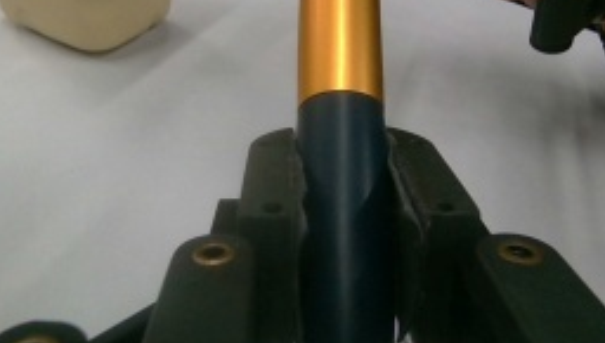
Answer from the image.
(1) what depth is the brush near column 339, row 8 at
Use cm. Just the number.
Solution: 8.9
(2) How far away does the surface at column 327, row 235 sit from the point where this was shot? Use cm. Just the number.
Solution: 7.8
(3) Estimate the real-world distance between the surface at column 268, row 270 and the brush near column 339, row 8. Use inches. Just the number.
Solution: 1.9
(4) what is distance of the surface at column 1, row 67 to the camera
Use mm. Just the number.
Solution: 260
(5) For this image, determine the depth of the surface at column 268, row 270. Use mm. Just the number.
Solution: 70
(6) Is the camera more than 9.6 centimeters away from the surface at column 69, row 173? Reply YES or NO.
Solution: YES.
